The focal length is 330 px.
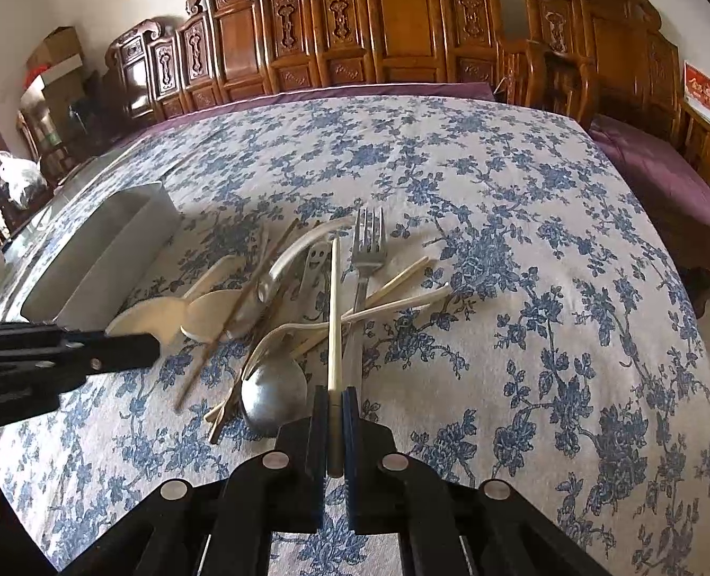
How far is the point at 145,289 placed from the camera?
272mm

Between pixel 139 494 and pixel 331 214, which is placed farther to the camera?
pixel 331 214

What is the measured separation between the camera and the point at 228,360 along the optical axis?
20.8cm

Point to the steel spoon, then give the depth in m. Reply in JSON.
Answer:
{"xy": [273, 392], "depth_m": 0.176}

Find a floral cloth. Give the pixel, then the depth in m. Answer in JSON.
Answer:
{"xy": [522, 278], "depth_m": 0.226}

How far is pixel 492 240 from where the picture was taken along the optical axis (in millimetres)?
257

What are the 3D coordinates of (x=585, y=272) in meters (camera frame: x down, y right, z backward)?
(-0.018, 0.193, -0.224)

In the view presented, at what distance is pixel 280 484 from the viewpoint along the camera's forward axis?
67 millimetres

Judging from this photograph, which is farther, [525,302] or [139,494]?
[525,302]

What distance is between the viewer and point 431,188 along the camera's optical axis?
1.035 ft

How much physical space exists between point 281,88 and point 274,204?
1156 mm

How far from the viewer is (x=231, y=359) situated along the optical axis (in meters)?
0.209

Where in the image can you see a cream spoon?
(146, 323)

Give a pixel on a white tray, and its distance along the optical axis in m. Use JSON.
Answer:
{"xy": [125, 235], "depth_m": 0.257}

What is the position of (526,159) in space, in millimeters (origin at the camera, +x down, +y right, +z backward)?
(-168, 219, -352)

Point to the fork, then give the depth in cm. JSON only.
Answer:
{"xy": [369, 257], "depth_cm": 25.8}

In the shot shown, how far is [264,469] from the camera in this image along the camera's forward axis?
0.226 feet

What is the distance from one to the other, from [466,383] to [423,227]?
0.146 meters

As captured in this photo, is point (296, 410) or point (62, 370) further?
point (296, 410)

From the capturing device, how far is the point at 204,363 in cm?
20.9

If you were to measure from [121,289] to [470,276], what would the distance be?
313 millimetres

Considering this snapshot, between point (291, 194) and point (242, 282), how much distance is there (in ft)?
0.425
